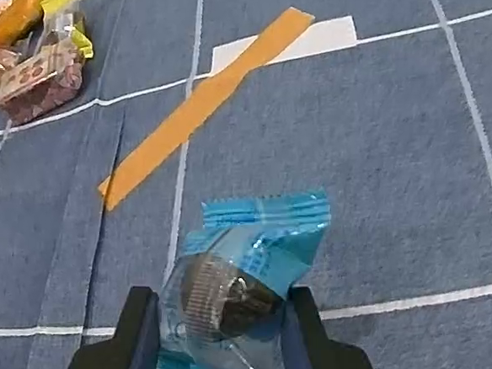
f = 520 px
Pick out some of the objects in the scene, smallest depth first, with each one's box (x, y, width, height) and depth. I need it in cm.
1. white paper strip: [210, 15, 147, 60], 24.4 cm
2. orange tape strip: [98, 8, 215, 203], 24.8 cm

